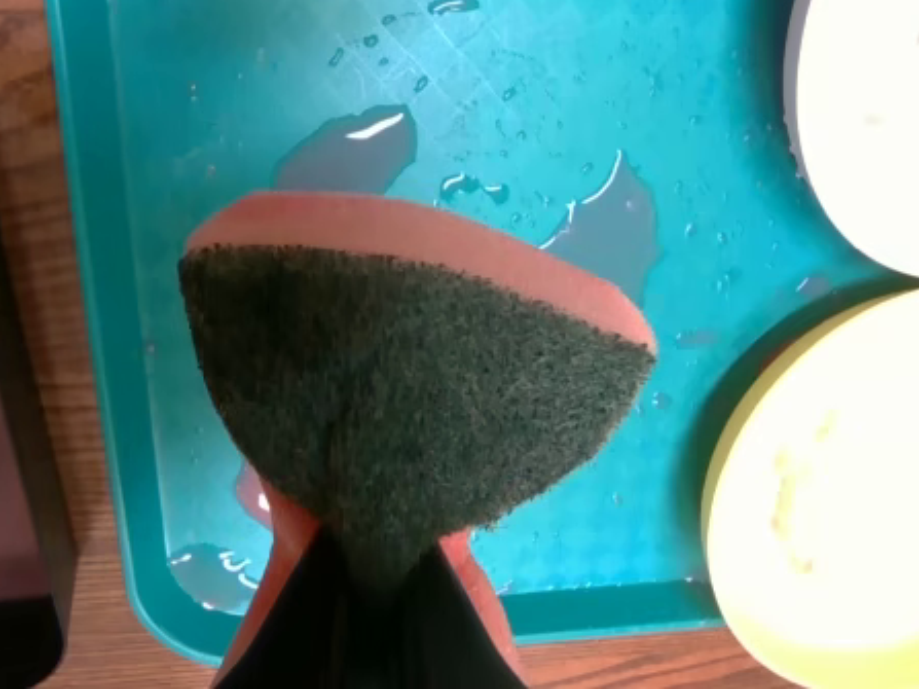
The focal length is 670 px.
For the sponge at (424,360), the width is 4.3 centimetres.
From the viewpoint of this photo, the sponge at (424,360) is 7.4 centimetres away.
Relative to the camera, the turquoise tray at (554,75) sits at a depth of 22.4 centimetres.
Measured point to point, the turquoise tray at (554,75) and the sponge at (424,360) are 18.2 centimetres apart.
